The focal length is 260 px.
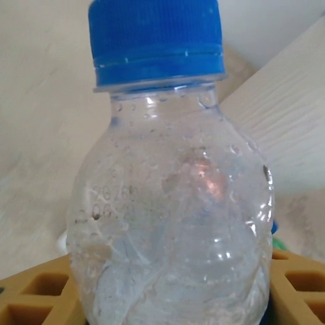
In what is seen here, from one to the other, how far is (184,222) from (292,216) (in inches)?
21.66

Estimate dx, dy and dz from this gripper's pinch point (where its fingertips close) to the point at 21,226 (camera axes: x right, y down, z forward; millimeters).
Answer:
(-146, 30, 174)

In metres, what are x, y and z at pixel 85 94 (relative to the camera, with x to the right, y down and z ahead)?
(-0.103, -0.092, 0.362)

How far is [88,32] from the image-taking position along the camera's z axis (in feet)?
1.320

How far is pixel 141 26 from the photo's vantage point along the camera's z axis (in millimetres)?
64

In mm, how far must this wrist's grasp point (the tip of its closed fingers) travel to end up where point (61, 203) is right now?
234

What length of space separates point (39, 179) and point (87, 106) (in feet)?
0.387

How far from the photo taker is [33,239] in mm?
270

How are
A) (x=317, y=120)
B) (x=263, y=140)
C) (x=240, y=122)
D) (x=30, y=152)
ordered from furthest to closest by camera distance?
(x=240, y=122)
(x=263, y=140)
(x=317, y=120)
(x=30, y=152)

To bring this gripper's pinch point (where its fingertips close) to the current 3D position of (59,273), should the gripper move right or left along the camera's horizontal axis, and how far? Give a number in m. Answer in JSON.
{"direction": "left", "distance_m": 0.035}

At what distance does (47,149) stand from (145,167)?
273 millimetres

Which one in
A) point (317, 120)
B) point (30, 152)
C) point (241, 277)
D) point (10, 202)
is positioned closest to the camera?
point (241, 277)

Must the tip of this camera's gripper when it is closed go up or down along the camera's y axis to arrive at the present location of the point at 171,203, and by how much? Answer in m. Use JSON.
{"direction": "up", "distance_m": 0.024}

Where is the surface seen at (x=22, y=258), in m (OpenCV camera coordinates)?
(-0.133, 0.092, 0.259)

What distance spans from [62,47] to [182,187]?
37.4 centimetres

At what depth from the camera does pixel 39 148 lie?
0.998ft

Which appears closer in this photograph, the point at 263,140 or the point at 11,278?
the point at 11,278

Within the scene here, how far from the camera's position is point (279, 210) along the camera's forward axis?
0.517m

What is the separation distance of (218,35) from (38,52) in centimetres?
34.2

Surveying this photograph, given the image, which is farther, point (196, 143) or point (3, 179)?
point (3, 179)

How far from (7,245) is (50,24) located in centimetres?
29.4

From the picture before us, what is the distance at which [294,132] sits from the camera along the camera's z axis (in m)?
0.347

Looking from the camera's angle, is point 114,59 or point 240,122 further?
point 240,122

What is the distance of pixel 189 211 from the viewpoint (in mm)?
61

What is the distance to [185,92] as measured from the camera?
0.072 metres

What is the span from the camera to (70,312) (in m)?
0.058

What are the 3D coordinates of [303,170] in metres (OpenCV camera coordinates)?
(0.206, 0.012, 0.373)
